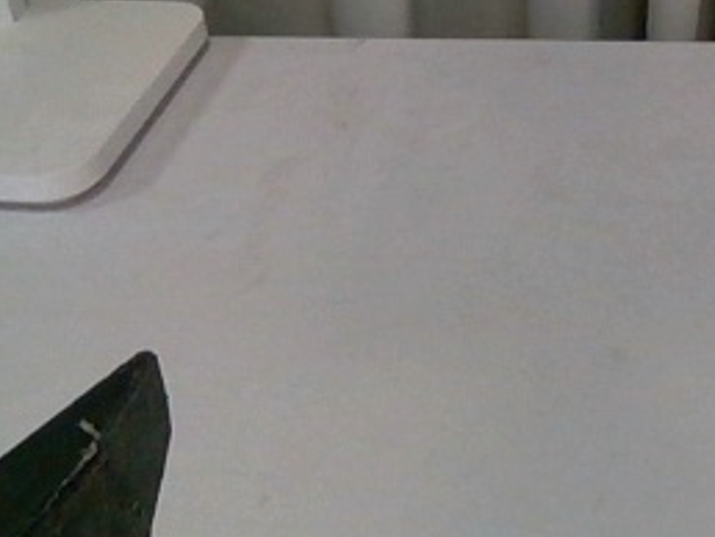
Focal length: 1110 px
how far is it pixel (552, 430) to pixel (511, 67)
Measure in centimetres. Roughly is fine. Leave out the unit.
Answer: 23
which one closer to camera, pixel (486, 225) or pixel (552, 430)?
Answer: pixel (552, 430)
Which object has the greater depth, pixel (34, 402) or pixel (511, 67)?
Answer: pixel (511, 67)
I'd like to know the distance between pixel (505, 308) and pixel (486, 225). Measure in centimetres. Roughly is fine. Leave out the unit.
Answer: 5
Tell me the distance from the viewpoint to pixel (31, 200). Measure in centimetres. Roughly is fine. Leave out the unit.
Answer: 43
